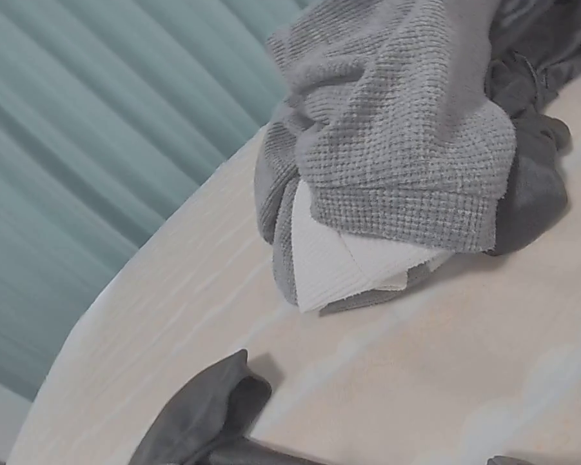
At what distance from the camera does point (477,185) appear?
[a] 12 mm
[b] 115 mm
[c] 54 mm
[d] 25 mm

b

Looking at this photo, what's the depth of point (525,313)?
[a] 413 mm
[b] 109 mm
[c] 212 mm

b

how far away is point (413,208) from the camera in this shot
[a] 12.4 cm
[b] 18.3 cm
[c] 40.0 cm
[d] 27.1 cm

a

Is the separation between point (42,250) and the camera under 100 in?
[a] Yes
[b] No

a

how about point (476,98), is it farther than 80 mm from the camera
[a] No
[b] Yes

b

